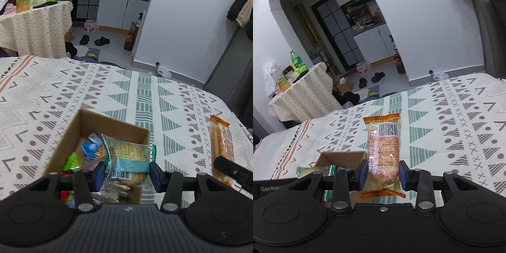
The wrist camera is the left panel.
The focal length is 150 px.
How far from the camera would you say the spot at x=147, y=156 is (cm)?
14.9 cm.
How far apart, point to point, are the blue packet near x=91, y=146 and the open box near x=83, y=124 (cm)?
5.2 cm.
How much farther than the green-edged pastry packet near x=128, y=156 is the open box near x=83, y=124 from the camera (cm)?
17.1 cm.
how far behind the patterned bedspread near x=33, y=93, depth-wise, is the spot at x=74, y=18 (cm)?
196.1 cm.
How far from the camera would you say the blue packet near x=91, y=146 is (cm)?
30.2 cm.
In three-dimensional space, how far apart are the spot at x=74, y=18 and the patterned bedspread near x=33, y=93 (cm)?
310.6 cm.
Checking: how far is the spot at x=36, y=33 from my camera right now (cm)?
56.4 cm.
